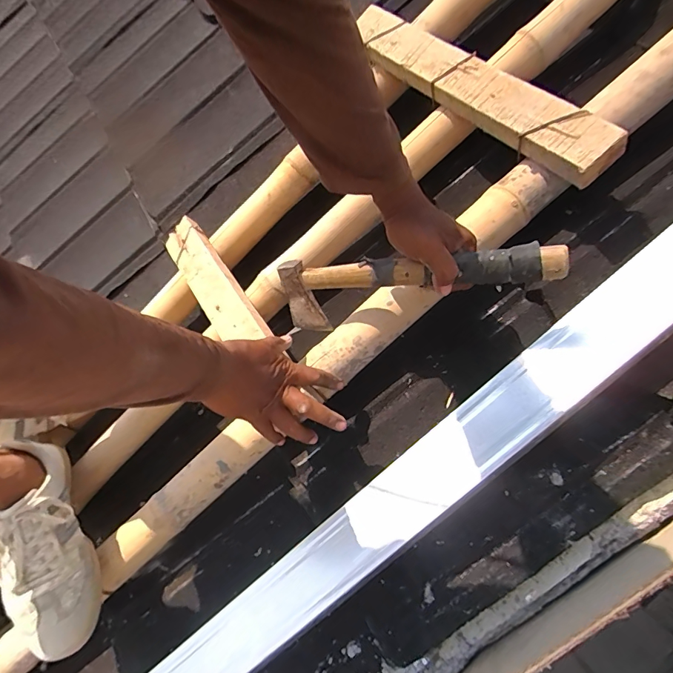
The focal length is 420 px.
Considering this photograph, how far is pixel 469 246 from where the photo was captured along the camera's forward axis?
1.380ft

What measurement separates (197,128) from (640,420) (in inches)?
37.17

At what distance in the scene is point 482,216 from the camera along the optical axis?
0.500m

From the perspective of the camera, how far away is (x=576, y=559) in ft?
1.468

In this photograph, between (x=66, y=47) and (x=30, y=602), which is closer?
(x=30, y=602)

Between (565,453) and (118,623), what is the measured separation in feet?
2.164

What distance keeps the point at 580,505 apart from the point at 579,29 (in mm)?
577

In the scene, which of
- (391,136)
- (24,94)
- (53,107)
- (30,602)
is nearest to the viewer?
(391,136)

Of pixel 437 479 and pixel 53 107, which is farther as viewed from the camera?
pixel 53 107

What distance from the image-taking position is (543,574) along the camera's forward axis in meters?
0.454

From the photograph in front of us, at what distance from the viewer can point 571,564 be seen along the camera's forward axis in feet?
1.471

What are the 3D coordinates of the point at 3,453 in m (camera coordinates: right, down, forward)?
(-0.431, 0.151, 0.540)

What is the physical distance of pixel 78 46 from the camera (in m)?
1.298

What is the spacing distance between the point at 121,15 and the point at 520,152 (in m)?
1.320

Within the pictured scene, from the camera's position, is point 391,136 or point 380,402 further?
point 380,402

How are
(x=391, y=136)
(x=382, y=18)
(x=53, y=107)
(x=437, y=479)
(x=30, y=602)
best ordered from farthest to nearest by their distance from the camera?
1. (x=53, y=107)
2. (x=382, y=18)
3. (x=30, y=602)
4. (x=437, y=479)
5. (x=391, y=136)

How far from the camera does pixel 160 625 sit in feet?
1.945

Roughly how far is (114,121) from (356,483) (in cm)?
108.5

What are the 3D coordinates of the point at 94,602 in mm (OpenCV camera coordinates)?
(-305, 335, 527)

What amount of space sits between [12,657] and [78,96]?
1.296m

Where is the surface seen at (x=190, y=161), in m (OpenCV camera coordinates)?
(-0.303, -0.362, 0.865)

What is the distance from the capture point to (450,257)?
1.334ft

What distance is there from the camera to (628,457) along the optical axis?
43.4 centimetres
